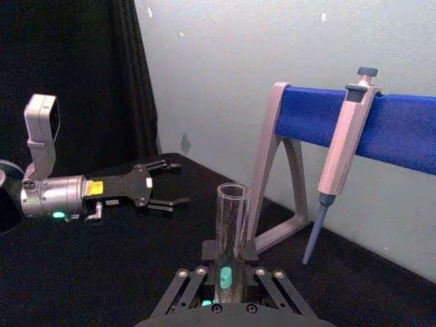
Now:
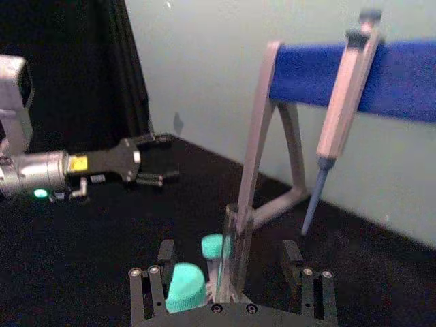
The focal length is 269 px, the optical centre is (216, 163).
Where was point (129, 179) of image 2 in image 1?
[141, 204]
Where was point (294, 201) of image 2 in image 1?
[297, 227]
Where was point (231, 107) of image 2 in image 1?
[238, 134]
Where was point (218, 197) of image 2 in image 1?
hidden
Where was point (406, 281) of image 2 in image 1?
[405, 313]
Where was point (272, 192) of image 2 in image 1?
[276, 215]
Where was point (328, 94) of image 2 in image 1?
[329, 137]
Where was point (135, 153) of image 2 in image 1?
[148, 179]
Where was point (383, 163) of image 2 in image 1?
[383, 196]
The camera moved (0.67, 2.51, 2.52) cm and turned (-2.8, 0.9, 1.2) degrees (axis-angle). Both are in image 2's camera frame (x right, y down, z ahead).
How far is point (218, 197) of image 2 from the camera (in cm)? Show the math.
Same point in image 1: hidden, so can't triangulate
Depth by eye: about 52.3 cm
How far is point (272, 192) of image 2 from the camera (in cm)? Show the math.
Same point in image 1: (276, 215)
Lens distortion: small
Corrected for the turn = (276, 215) rotated by (2.8, -0.9, -1.2) degrees = (272, 200)
Disparity in y = 200 - 192 = 8 px, too small to triangulate
Depth by eye: about 53.0 cm
